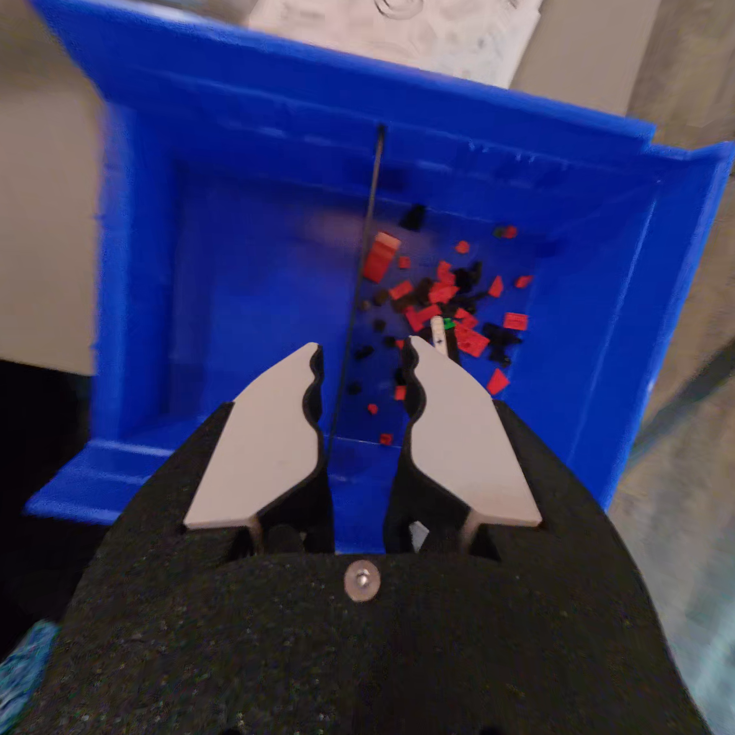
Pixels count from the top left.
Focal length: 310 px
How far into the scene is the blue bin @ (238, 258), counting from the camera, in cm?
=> 22.5 centimeters.
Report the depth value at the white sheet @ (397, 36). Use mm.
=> 198 millimeters.
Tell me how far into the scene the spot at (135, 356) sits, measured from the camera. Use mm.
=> 199 millimeters.
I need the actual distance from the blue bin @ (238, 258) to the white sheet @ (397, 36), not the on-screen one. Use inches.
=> 7.0 inches.
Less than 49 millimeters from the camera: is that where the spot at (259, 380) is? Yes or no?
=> No.
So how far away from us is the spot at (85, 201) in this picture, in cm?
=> 21.8 centimeters.
